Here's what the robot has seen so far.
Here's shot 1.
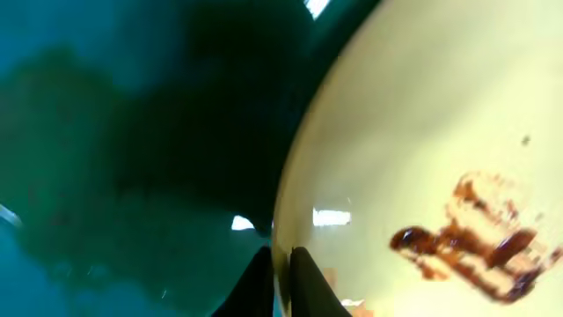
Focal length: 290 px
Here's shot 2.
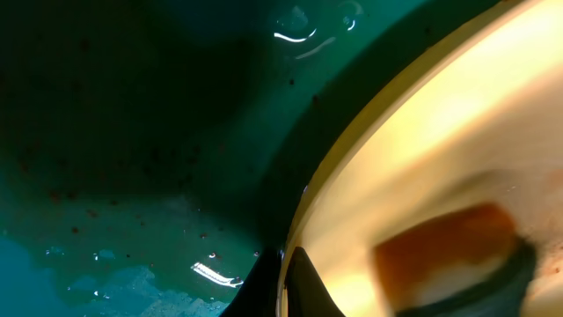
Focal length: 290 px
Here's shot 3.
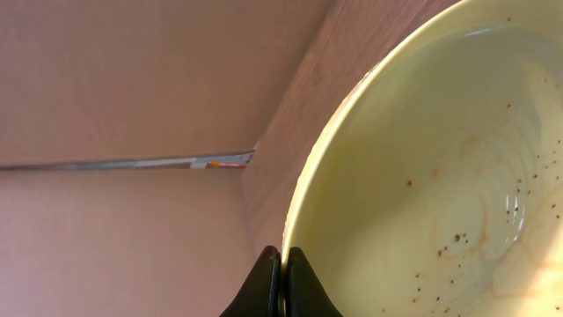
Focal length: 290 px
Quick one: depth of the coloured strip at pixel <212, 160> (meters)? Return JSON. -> {"estimate_m": 0.899}
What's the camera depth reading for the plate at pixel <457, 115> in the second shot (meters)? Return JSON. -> {"estimate_m": 0.086}
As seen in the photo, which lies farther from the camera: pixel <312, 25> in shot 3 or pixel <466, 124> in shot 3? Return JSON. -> {"estimate": "pixel <312, 25> in shot 3"}
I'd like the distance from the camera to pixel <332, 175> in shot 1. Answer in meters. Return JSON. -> {"estimate_m": 0.097}
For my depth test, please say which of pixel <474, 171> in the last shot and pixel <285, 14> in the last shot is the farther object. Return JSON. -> {"estimate": "pixel <285, 14> in the last shot"}
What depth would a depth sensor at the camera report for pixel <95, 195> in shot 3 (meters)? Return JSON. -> {"estimate_m": 0.738}
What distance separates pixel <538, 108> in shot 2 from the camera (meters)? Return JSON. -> {"estimate_m": 0.090}
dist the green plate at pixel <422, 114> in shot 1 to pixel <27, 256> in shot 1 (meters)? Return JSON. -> {"estimate_m": 0.149}
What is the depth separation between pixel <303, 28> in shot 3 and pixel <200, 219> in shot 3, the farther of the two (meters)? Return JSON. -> {"estimate_m": 0.297}
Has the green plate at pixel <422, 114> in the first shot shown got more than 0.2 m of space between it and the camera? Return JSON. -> {"estimate": false}
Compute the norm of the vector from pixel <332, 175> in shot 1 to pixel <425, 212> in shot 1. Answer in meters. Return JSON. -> {"estimate_m": 0.039}
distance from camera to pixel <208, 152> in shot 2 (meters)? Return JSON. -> {"estimate_m": 0.077}
